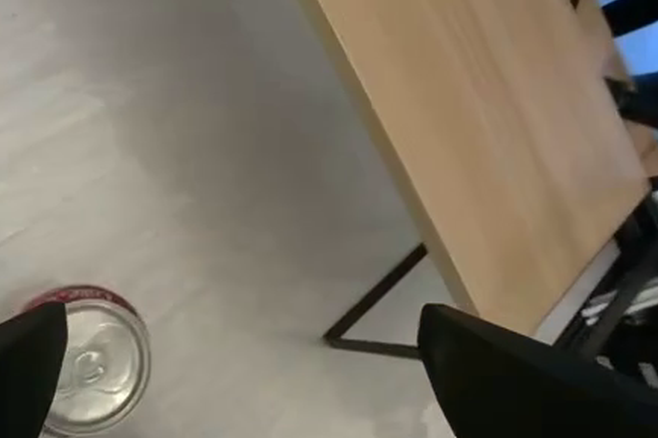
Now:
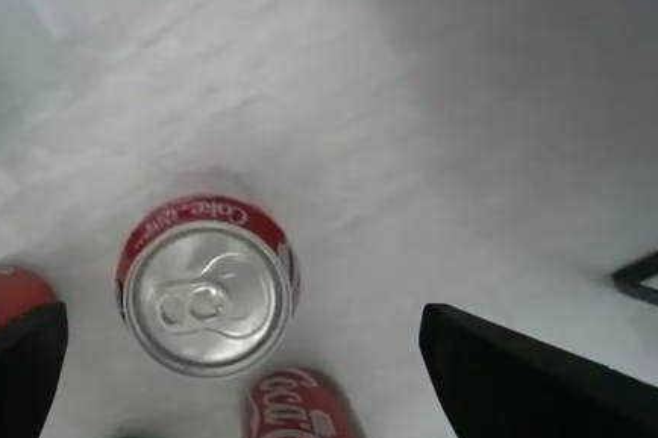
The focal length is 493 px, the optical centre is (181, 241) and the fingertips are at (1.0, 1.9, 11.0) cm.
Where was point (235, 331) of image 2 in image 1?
[112, 387]
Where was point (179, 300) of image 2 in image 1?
[67, 367]
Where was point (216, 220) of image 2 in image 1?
[91, 299]
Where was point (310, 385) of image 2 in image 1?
out of view
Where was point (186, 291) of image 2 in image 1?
[73, 359]
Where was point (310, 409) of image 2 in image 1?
out of view
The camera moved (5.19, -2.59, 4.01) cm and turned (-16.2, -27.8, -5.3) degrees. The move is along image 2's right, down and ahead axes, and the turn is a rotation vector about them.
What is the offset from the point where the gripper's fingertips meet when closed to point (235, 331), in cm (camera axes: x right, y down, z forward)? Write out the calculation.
In image 1: (112, 387)
Lens distortion: small
Corrected for the turn = (112, 387) rotated by (16.2, 27.8, 5.3) degrees = (351, 249)
Shift in x = 351 − 235 = 116 px
Pixels from centre = 351 − 181 = 170 px
Depth = (focal length × move right − pixels from centre × move ahead) / shift = (493 × 5.19 − 170 × 4.01) / 116 = (2558.67 − 681.7) / 116 = 1876.97 / 116 = 16.2 cm
Right of the camera = (x − centre x) × depth / focal length = (235 − 181) × 16.2 / 493 = 1.8 cm
Down from the camera = (y − centre y) × depth / focal length = (331 − 241) × 16.2 / 493 = 3.0 cm
Offset = (right, down, depth) − fingertips = (1.8, 3.0, 16.2) − (1.0, 1.9, 11.0) = (0.8, 1.1, 5.2) cm
Between the fingers? no
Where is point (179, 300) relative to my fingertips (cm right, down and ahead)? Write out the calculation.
In image 1: (67, 367)
Lens distortion: small
Corrected for the turn = (67, 367) rotated by (16.2, 27.8, 5.3) degrees = (308, 223)
Shift in x = 308 − 179 = 129 px
Pixels from centre = 308 − 181 = 127 px
Depth = (focal length × move right − pixels from centre × move ahead) / shift = (493 × 5.19 − 127 × 4.01) / 129 = (2558.67 − 509.27) / 129 = 2049.4 / 129 = 15.9 cm
Right of the camera = (x − centre x) × depth / focal length = (179 − 181) × 15.9 / 493 = -0.1 cm
Down from the camera = (y − centre y) × depth / focal length = (300 − 241) × 15.9 / 493 = 1.9 cm
Offset = (right, down, depth) − fingertips = (-0.1, 1.9, 15.9) − (1.0, 1.9, 11.0) = (-1.1, 0.0, 4.9) cm
Between the fingers? no
